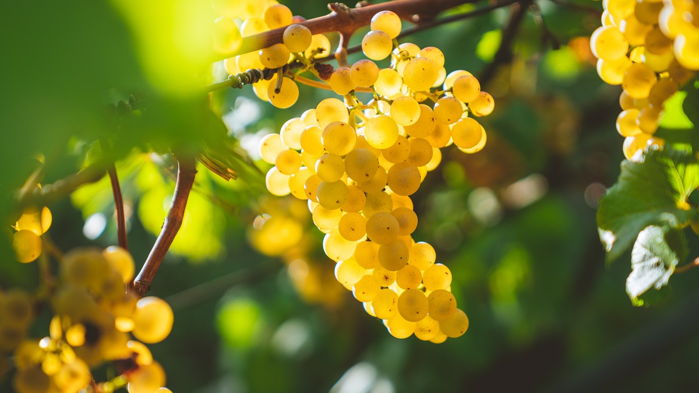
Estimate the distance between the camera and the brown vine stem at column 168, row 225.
12.4 inches
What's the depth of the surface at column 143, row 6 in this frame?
7.6 inches
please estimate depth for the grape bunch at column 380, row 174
12.5 inches
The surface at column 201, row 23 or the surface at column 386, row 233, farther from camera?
the surface at column 386, row 233
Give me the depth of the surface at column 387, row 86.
12.7 inches
